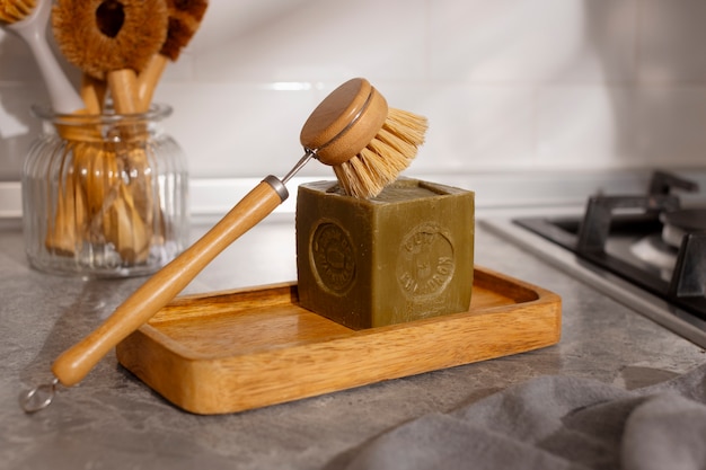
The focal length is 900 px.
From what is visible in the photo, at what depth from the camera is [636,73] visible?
48.3 inches

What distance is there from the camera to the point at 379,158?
62 cm

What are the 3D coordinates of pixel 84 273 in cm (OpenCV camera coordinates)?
(-26, 4, 85)

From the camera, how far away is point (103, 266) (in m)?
0.85

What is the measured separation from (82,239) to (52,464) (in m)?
0.40

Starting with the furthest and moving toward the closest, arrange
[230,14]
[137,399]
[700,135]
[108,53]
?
[700,135], [230,14], [108,53], [137,399]

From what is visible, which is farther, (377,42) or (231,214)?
(377,42)

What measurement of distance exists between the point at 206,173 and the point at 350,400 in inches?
22.7

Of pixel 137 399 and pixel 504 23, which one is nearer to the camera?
pixel 137 399

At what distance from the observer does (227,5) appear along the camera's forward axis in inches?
41.8

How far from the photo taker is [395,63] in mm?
1130

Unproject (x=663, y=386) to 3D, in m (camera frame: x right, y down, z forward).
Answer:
(0.20, 0.10, 0.57)

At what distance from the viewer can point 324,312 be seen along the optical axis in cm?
66

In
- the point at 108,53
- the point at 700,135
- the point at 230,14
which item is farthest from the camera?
the point at 700,135

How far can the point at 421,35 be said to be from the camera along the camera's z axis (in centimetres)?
113

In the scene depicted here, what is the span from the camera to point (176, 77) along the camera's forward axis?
107 cm

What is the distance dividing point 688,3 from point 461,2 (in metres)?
0.33

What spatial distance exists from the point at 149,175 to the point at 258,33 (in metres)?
0.30

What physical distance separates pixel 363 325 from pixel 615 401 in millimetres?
177

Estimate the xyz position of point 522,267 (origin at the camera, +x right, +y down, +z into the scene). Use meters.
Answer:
(0.18, 0.03, 0.93)

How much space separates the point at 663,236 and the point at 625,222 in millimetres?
118

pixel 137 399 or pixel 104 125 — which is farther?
pixel 104 125

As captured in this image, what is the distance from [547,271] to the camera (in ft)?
3.02
